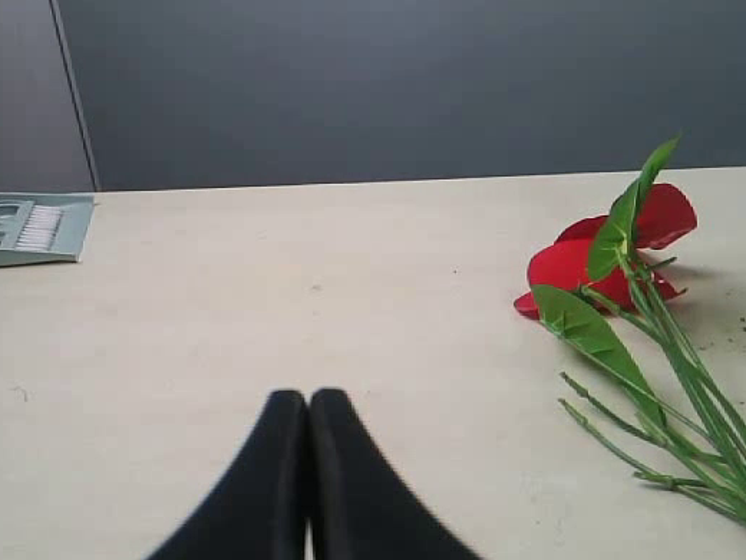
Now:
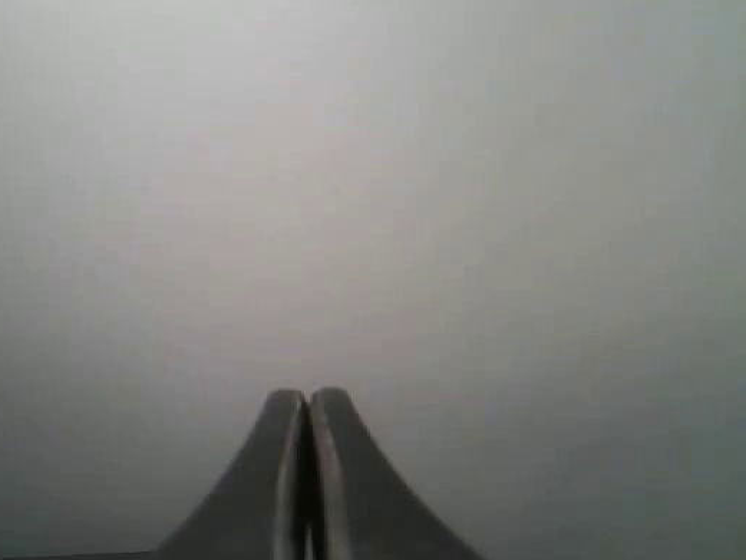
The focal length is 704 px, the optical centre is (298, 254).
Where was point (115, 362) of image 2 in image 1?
out of view
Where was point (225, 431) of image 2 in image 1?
[350, 73]
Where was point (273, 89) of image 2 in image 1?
out of view
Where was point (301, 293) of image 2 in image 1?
out of view
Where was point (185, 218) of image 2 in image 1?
out of view
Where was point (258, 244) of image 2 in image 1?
out of view
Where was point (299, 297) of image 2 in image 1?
out of view
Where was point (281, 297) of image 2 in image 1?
out of view
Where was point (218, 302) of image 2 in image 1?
out of view
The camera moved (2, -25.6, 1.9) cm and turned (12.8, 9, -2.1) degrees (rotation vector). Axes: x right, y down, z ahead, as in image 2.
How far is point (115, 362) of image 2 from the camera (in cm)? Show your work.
Same point in image 1: out of view, so can't triangulate
Estimated depth: about 87.7 cm
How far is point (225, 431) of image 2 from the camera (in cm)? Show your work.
Same point in image 1: (350, 73)
Lens distortion: small
Corrected for the turn = (350, 73) rotated by (-12.8, -9, 2.1) degrees = (242, 234)
Parallax in y = 234 - 431 = -197 px
Pixels from centre = 234 - 254 = -20 px
Depth = (focal length * move down - pixels from centre * move ahead) / parallax = (704 * (-25.6) - (-20) * 1.9) / (-197) = (-18022.4 - (-38)) / (-197) = -17984.4 / (-197) = 91.3 cm
